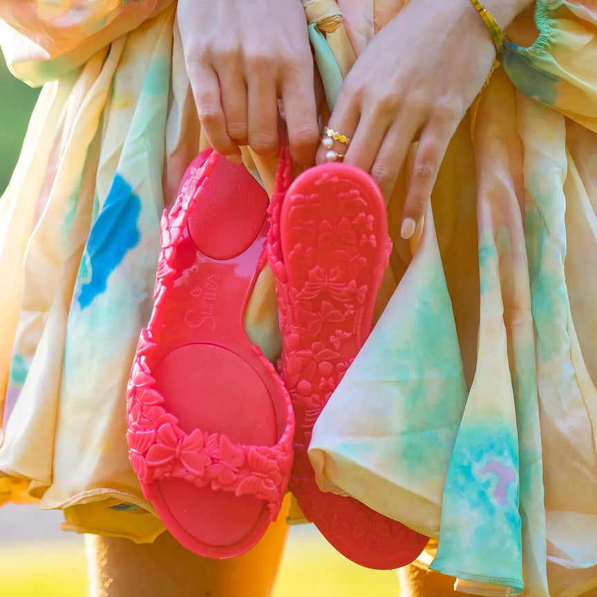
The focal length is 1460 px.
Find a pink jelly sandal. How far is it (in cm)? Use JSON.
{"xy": [331, 331], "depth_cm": 84.1}
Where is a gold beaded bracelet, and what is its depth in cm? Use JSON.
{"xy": [479, 10], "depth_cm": 84.3}
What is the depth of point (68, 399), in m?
0.894
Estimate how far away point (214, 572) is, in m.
0.962
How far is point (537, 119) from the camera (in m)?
0.877
